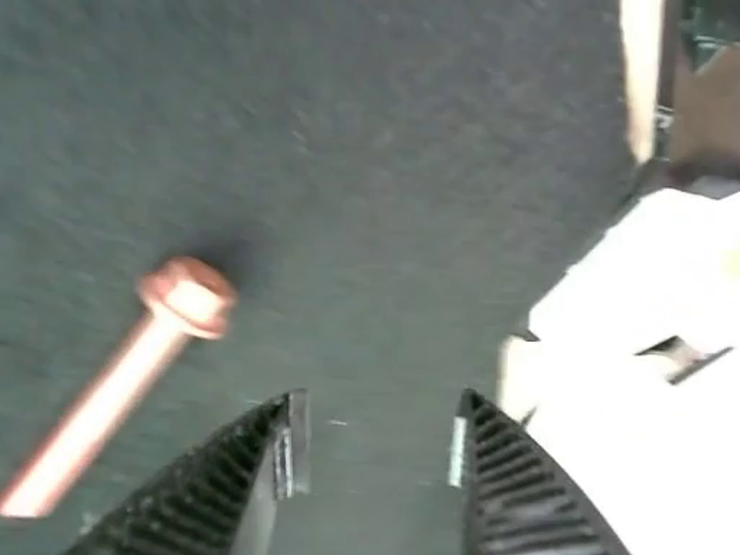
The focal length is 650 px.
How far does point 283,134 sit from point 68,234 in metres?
0.050

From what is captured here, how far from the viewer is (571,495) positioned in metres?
0.097

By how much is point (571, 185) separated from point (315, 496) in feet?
0.400

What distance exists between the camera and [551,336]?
0.693ft

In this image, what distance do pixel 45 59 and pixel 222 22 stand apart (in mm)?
33

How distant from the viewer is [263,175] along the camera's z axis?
0.145m

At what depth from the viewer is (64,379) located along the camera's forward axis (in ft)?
0.505

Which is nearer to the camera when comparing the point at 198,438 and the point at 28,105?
the point at 28,105

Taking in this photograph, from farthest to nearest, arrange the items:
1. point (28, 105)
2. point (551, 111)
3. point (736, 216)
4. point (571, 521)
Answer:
point (736, 216) > point (551, 111) > point (28, 105) > point (571, 521)

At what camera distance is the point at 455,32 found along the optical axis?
145 mm

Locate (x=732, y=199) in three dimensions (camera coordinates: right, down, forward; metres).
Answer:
(0.122, -0.026, 0.225)

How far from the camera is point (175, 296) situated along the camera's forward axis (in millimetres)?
142

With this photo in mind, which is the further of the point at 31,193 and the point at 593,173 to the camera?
the point at 593,173

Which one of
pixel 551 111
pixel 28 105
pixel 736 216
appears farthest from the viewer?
pixel 736 216

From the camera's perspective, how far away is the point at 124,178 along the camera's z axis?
135 millimetres

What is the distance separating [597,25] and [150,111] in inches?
4.14

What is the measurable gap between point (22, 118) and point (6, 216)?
21 mm

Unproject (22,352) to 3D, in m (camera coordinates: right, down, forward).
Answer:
(-0.078, 0.017, 0.147)

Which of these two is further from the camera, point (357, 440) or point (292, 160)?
point (357, 440)

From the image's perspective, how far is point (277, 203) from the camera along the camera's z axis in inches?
5.92

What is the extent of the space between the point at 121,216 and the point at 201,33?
0.041m

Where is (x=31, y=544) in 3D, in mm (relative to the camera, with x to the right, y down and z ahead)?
(-92, 73, 176)

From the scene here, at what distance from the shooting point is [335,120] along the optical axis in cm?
14.5
